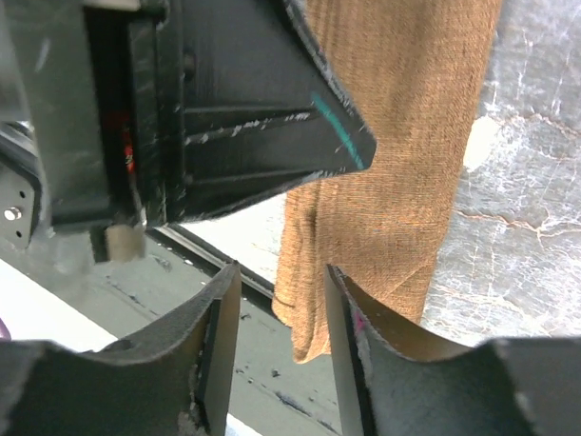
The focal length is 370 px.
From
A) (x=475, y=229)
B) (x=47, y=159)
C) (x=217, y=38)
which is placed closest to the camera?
(x=47, y=159)

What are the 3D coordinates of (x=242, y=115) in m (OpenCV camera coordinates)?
(-0.013, -0.028, 0.101)

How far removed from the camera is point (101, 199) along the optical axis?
0.232 ft

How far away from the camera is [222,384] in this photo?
10.3 centimetres

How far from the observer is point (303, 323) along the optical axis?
8.07 inches

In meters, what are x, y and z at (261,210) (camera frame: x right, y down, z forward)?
(-0.018, -0.004, 0.231)

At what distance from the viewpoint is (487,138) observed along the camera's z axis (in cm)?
17.6

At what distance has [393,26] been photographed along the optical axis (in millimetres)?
155

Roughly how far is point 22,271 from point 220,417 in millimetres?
319

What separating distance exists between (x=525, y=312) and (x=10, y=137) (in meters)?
0.369

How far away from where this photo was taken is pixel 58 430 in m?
0.036

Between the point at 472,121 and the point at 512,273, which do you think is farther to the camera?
the point at 512,273

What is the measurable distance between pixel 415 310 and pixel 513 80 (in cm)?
12.2

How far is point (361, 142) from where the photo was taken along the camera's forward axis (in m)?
0.130

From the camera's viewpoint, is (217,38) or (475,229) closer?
(217,38)

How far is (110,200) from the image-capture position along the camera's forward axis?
73 mm

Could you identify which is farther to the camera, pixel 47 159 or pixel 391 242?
pixel 391 242

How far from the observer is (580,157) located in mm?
167

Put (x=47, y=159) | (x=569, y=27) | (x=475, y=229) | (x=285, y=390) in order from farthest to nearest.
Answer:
(x=285, y=390) → (x=475, y=229) → (x=569, y=27) → (x=47, y=159)

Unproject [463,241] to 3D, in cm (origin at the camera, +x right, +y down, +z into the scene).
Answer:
(9.2, 1.2, 19.8)

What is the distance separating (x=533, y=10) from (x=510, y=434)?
0.589 ft

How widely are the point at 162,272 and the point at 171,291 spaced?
1.6 centimetres

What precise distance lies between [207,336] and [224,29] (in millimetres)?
72
